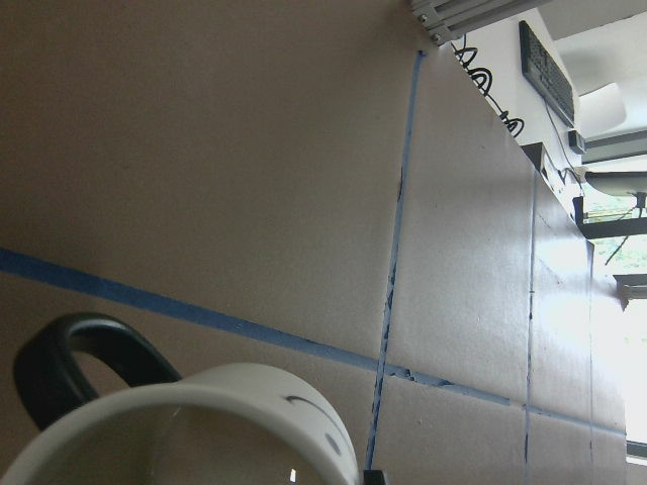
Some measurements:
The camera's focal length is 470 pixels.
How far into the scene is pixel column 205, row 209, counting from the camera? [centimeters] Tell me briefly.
In this image, the depth of pixel column 205, row 209 is roughly 28.9cm.

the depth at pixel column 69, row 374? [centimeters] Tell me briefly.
From where the picture was taken, pixel column 69, row 374 is about 12.2cm away.

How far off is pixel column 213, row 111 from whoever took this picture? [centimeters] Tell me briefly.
From the lens, pixel column 213, row 111 is about 29.8cm away.

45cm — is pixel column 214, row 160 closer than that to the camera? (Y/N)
Y

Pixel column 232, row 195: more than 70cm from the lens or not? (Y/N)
N

